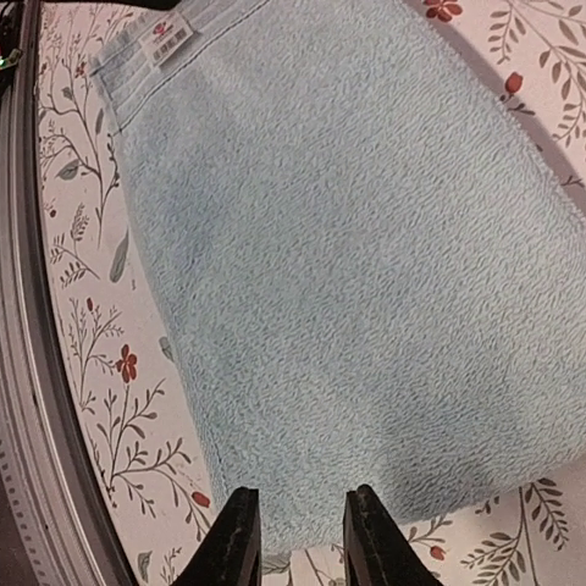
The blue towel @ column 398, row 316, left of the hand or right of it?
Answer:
Right, that's it.
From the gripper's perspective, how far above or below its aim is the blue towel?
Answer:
The blue towel is 2.4 centimetres up.
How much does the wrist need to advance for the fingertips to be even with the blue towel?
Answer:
Still 5.2 centimetres.
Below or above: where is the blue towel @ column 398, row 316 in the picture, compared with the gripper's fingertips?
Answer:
In the picture, the blue towel @ column 398, row 316 is above the gripper's fingertips.
